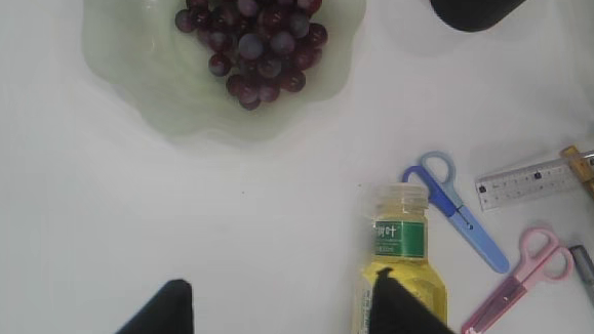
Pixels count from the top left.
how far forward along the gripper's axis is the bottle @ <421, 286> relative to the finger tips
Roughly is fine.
About 9 in, forward only.
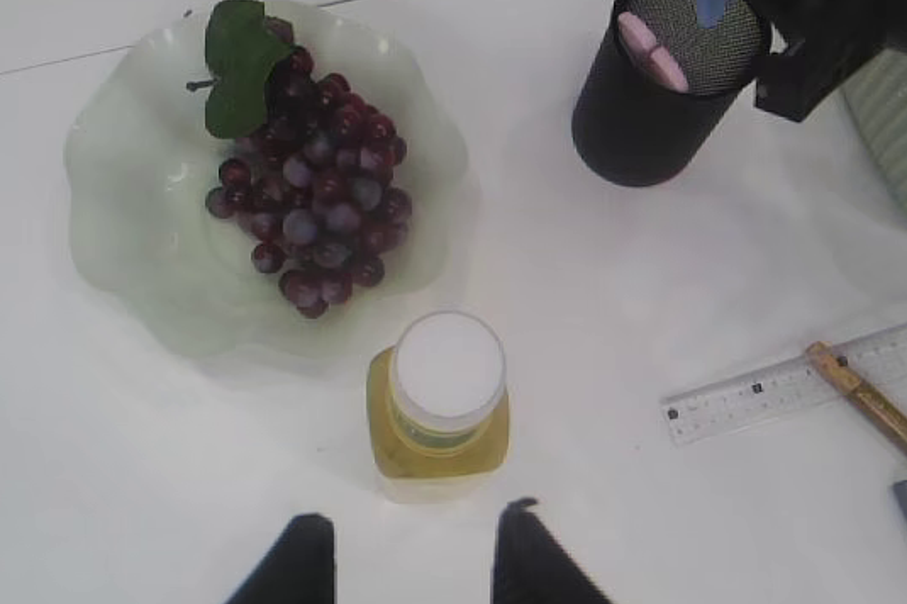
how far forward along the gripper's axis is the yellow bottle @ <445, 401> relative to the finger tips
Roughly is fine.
About 6 in, forward only.
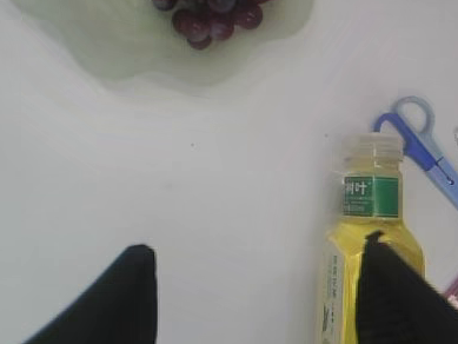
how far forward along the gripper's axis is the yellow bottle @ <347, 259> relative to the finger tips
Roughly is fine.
About 9 in, forward only.
